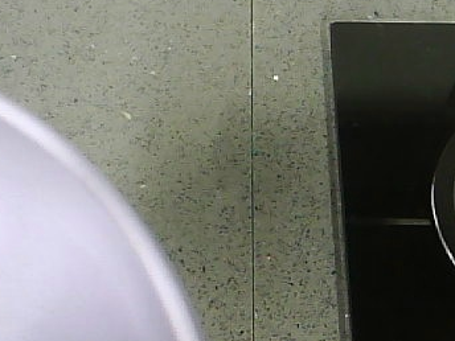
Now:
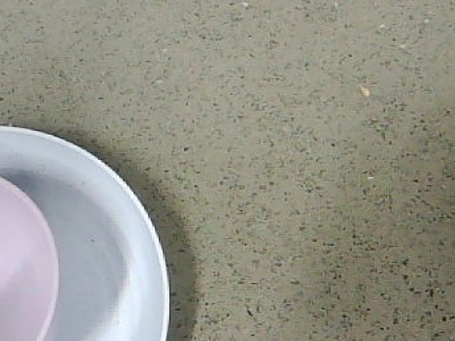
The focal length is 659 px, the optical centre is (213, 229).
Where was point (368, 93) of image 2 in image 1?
[130, 116]
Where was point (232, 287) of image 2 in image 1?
hidden
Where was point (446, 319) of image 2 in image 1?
[217, 287]
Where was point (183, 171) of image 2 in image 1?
out of view
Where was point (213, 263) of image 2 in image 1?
hidden
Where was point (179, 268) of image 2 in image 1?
out of view
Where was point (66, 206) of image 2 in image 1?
out of view
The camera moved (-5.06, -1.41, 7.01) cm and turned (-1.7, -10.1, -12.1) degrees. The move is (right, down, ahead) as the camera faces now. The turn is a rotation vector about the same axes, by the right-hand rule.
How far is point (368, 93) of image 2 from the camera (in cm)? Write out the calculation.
Match in image 1: (130, 116)
Lens distortion: small
Without the rotation = (130, 116) rotated by (1.7, 10.1, 12.1) degrees = (273, 94)
Shift in x = 273 - 368 = -95 px
Pixels from centre = 273 - 213 = 60 px
Depth = (focal length * move right - pixels from centre * move ahead) / shift = (659 * (-5.06) - 60 * 7.01) / (-95) = (-3334.54 - 420.6) / (-95) = -3755.14 / (-95) = 39.5 cm
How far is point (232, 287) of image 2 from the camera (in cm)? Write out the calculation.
Match in image 1: hidden, so can't triangulate
Estimated depth ~ 35.6 cm
